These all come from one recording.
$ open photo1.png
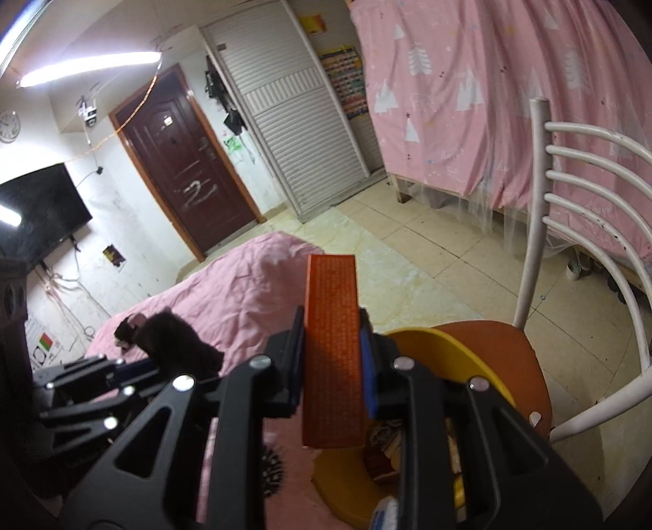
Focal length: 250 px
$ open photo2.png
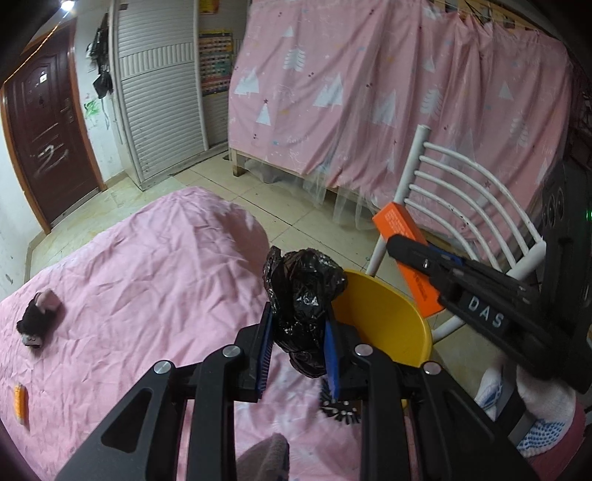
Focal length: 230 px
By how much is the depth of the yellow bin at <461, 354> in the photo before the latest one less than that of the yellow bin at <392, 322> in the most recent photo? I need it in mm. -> 126
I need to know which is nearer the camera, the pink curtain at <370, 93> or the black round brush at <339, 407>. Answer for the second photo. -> black round brush
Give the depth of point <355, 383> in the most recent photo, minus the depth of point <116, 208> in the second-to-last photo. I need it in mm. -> -1655
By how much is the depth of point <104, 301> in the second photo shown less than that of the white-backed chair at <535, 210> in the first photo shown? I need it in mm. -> 113
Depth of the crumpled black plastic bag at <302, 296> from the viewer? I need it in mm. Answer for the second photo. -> 109
